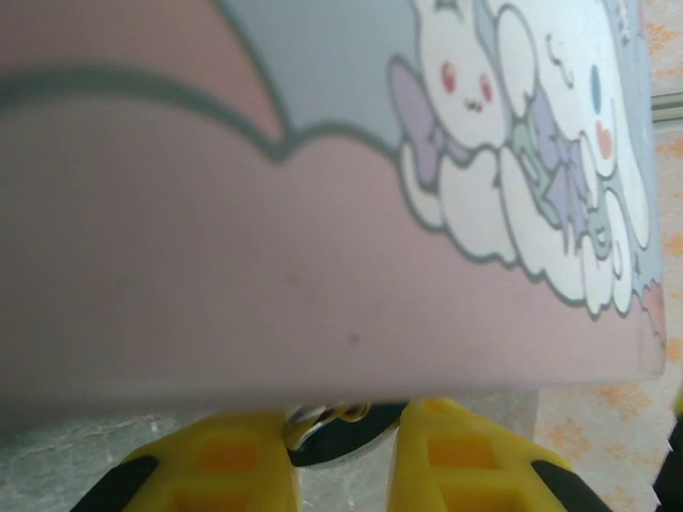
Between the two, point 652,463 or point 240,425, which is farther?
point 652,463

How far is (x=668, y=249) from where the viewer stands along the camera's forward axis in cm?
56.8

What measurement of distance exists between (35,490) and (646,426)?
0.65 m

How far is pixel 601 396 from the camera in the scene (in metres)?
0.56

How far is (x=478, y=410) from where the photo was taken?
34.2 centimetres

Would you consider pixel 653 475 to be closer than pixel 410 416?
No

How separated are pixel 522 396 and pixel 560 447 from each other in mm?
158

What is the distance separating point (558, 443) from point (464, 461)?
61.7 centimetres

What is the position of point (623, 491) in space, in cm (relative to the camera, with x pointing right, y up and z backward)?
(35.8, -29.1, -51.8)

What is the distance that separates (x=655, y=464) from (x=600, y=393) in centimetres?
9.3

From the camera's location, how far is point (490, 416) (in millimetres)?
373

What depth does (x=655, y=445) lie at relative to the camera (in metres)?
0.51

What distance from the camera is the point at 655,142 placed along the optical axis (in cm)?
60.6

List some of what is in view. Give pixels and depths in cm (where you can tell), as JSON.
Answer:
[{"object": "padlock", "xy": [339, 435], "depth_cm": 7.1}, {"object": "tin", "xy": [320, 267]}]

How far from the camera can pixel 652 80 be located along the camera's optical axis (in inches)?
22.57

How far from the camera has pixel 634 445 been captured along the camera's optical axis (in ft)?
1.72

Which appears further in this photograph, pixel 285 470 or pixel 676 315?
pixel 676 315

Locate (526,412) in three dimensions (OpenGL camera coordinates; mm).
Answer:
(229, -187, -501)
